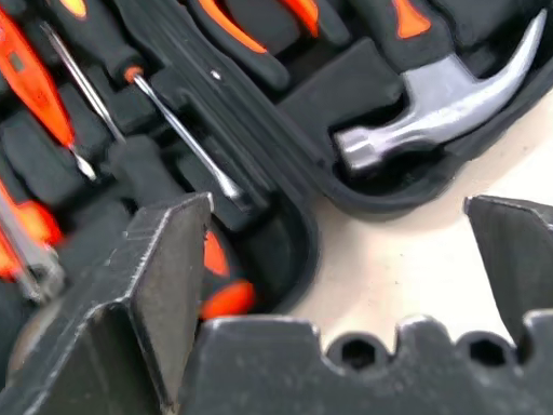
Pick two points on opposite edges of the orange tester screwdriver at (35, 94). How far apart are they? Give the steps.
Physical size ≈ 1.6 cm
Edge pixels: (23, 103), (53, 83)
Size in pixels = √((53 - 23)² + (103 - 83)²) = 36 px
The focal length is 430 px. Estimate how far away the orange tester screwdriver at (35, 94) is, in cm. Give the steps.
Depth = focal length × physical size / size in pixels = 430 × 1.6 / 36 = 19.1 cm
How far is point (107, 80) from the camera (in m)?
0.200
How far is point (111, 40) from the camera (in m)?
0.206
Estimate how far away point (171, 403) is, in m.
0.069
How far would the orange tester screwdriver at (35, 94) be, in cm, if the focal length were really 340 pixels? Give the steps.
Depth = focal length × physical size / size in pixels = 340 × 1.6 / 36 = 15.1 cm
